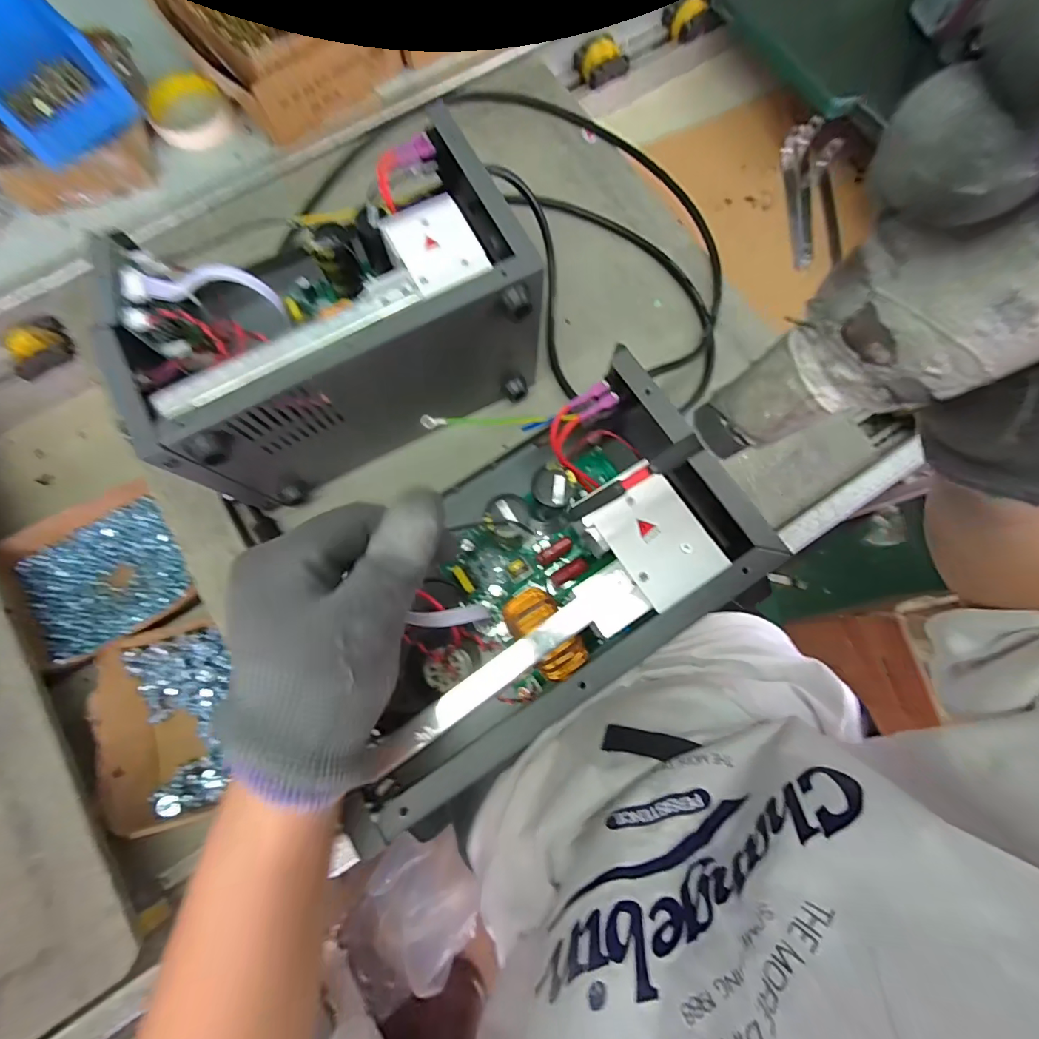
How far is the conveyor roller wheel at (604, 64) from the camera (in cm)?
59.1
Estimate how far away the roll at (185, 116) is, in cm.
51.8
